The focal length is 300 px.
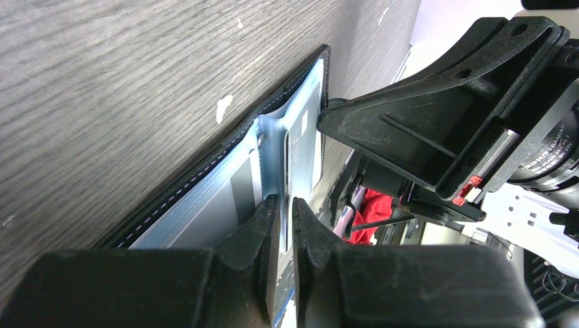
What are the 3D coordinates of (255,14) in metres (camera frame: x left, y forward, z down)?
(0.012, 0.099, -0.051)

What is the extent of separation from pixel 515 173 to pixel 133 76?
0.208 m

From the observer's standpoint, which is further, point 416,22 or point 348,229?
point 416,22

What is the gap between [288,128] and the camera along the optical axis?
12.3 centimetres

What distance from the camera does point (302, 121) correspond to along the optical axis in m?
0.142

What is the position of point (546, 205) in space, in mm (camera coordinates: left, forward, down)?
(-308, 349, 47)

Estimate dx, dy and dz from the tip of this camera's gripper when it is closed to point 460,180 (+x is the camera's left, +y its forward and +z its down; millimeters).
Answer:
(-96, 11, -10)

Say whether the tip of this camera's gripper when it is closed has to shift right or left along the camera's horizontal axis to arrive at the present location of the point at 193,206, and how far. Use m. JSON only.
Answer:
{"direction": "left", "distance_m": 0.028}

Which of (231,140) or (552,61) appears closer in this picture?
(231,140)

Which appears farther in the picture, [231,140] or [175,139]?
[231,140]

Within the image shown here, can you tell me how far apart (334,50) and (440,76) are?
0.063 metres

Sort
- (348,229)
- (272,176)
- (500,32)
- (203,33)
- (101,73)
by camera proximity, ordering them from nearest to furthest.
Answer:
(101,73)
(203,33)
(272,176)
(500,32)
(348,229)

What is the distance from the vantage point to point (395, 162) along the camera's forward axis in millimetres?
179

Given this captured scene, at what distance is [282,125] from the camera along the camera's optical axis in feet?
0.391

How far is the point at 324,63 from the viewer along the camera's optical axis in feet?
0.533

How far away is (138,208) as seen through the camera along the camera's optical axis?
0.267 feet

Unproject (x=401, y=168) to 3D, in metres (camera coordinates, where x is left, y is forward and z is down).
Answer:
(-0.067, 0.177, 0.001)

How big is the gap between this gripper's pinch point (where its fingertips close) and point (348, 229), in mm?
349

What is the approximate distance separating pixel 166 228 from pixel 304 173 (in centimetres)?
9.7

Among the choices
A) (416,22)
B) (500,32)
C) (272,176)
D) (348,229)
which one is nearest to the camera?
(272,176)

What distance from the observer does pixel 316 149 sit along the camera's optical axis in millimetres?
191

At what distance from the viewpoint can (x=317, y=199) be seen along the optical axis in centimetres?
27.9

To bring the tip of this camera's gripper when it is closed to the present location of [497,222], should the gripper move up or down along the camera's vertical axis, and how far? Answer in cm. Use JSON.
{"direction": "down", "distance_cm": 4.8}

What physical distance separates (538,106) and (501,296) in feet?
0.540

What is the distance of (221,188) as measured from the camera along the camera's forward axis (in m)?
0.105

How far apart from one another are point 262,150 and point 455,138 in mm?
115

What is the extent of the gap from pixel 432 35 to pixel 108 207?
0.614 metres
